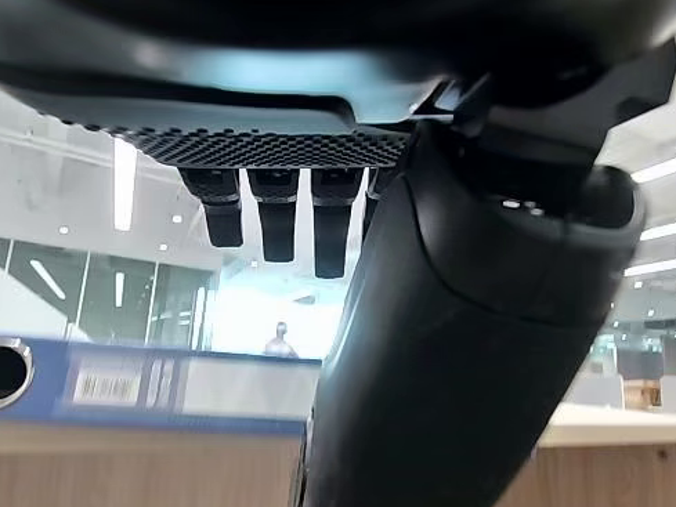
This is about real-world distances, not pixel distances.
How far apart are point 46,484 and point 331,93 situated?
509mm

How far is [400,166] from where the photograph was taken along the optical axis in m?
0.07

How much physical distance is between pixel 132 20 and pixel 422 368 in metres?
0.06

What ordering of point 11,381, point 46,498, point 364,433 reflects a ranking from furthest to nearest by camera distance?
point 46,498 → point 11,381 → point 364,433

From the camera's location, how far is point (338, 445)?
7.6 cm

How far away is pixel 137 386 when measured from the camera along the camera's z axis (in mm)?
169

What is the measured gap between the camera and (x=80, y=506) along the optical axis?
409 mm

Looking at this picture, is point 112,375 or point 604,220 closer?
point 604,220

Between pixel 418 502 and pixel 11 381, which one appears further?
pixel 11 381

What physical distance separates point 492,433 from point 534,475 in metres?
0.67

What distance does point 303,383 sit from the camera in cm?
18.1

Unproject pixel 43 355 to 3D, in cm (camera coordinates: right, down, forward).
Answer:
(-11.8, 4.1, 16.3)

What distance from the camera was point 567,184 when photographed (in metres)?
0.06

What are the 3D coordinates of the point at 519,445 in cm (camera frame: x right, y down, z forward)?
(2.8, 3.0, 6.7)

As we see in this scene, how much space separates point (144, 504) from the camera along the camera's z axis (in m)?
0.43

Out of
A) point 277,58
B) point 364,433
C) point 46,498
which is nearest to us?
point 277,58

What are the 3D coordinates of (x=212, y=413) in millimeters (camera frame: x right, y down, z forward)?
(-52, 67, 173)

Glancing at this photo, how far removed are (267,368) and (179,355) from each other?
0.121 ft

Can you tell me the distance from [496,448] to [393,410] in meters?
0.02

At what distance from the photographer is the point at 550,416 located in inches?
2.64

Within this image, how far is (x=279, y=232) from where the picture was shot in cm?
16.5

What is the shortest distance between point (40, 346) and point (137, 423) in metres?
0.05

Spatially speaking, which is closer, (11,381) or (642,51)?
(642,51)
